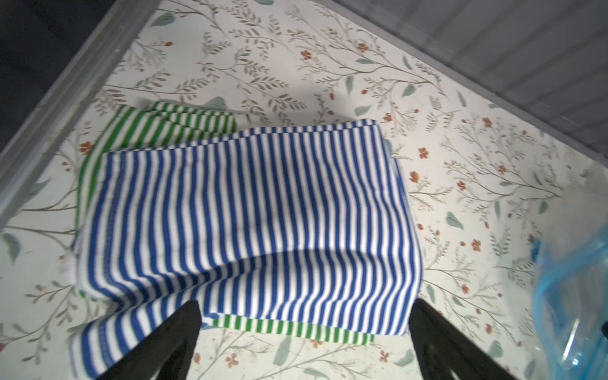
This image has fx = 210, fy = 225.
[request] Is the green-striped garment at (184,122) farther from the camera than pixel (78,70)? Write 1 for yes and 0 for no.
[reply] 0
[request] Where along the depth axis is pixel (530,357), counting from the camera in centimetres? Digits only.
[reply] 28.5
[request] Can you tell me which is farther away, pixel (547,117) or pixel (185,265)?
[reply] pixel (547,117)
[request] whats closer to the camera pixel (132,117) or pixel (261,71)
[reply] pixel (132,117)
[request] What depth does the camera see pixel (532,117) at in centimetres? Digits only.
[reply] 39.4
